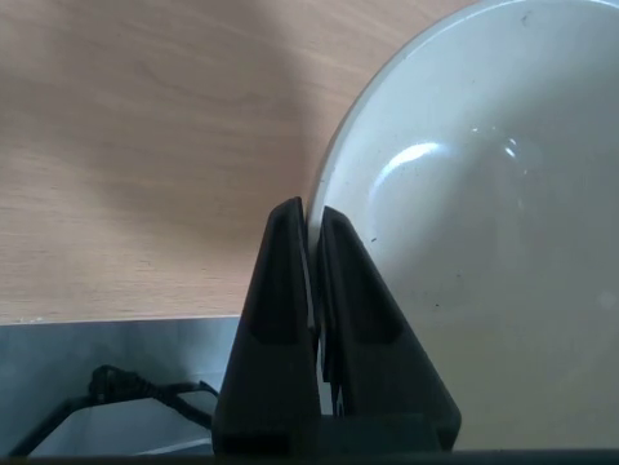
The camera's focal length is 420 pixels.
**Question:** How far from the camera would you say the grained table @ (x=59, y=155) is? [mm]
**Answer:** 168mm.

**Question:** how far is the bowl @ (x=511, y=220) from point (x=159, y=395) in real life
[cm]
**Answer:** 78.9cm.

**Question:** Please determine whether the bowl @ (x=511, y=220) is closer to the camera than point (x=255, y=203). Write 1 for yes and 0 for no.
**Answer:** 1

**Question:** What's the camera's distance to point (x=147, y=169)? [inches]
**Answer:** 7.5in.

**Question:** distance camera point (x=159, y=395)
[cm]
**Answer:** 78.7cm.

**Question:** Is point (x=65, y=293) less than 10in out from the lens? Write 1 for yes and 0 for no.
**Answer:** 1

